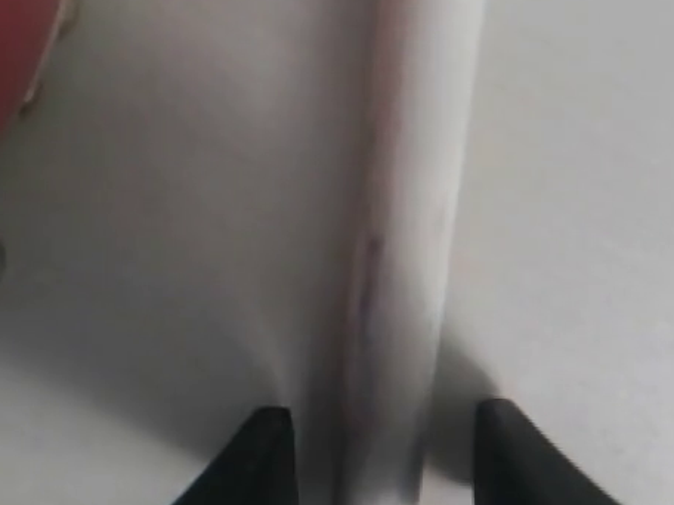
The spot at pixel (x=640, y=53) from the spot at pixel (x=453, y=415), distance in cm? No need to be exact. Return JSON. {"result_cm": 6}
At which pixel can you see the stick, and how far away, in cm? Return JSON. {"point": [413, 225], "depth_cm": 11}
